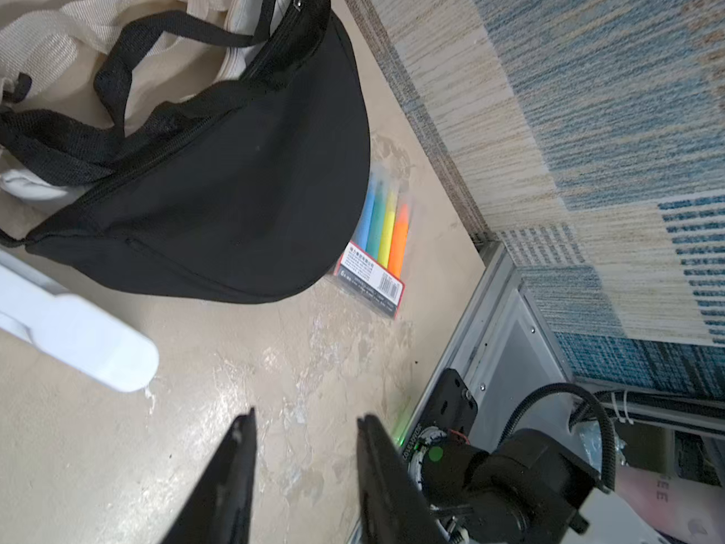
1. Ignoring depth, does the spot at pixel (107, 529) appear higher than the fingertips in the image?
no
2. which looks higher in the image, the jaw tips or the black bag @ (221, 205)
the black bag @ (221, 205)
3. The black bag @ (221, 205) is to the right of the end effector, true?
no
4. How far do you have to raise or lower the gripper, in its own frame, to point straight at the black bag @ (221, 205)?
down by 0.024 metres
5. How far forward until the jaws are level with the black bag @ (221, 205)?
approx. 0.190 metres
